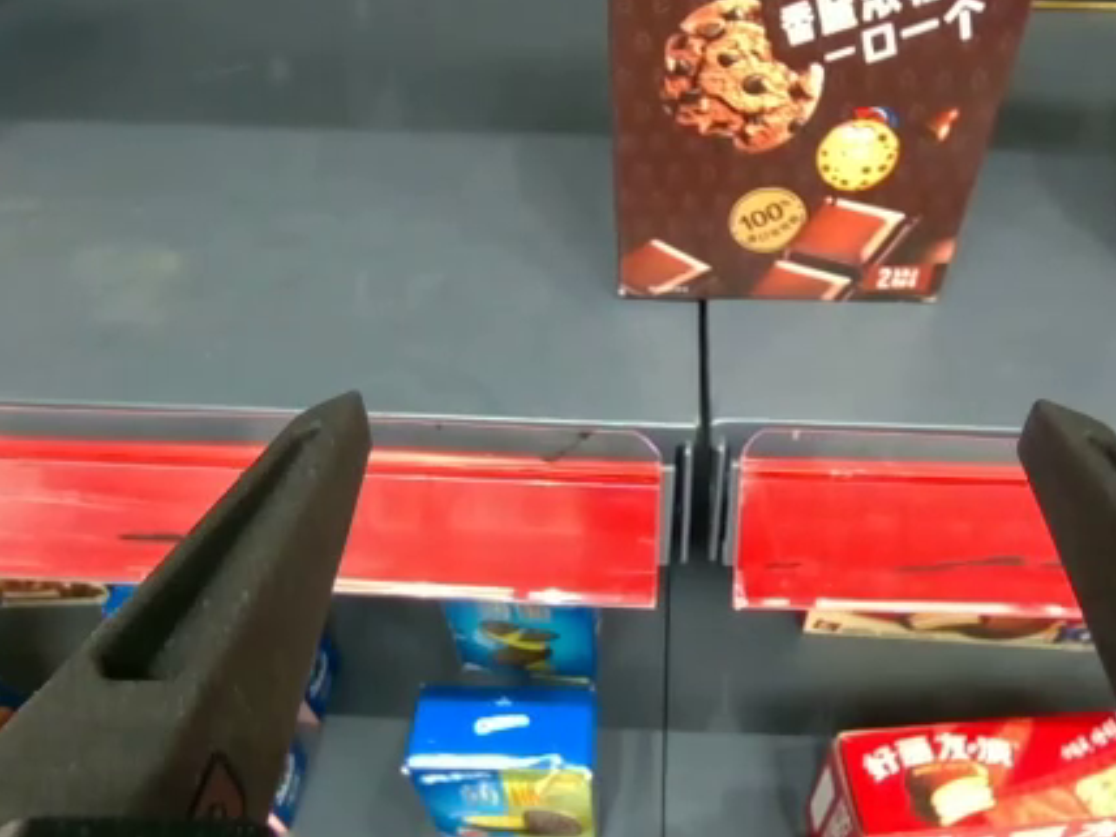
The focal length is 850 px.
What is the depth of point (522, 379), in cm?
23.1
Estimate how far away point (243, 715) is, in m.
0.082
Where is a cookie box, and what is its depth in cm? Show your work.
Location: (814, 126)
Opposite edges: (614, 140), (989, 140)
Size in pixels = 989 - 614 = 375 px
Real size ≈ 9.3 cm
Distance from the camera = focal length × real size / size in pixels = 850 × 9.3 / 375 = 21.1 cm
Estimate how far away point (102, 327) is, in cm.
24.5
